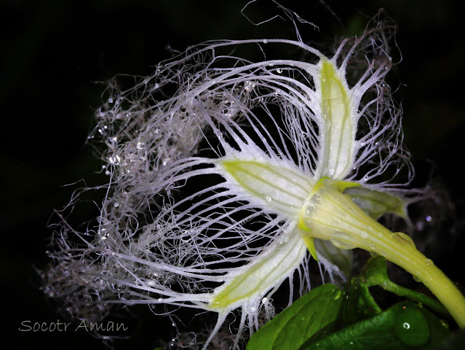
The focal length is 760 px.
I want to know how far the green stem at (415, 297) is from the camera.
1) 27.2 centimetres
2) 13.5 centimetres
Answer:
2
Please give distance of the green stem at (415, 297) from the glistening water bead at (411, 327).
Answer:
1.2 centimetres.
